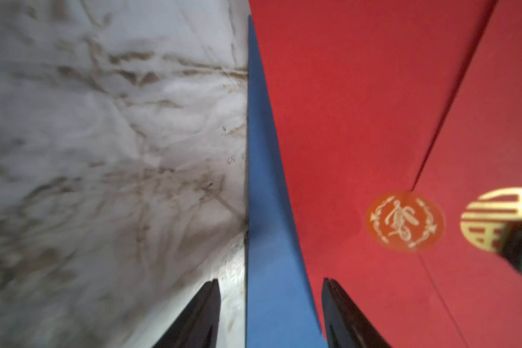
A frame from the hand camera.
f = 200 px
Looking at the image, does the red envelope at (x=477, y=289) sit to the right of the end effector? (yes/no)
yes
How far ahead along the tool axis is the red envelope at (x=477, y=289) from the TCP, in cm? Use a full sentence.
Only counting the approach direction, the red envelope at (x=477, y=289) is forward of the fingertip plane by 1.9 cm.
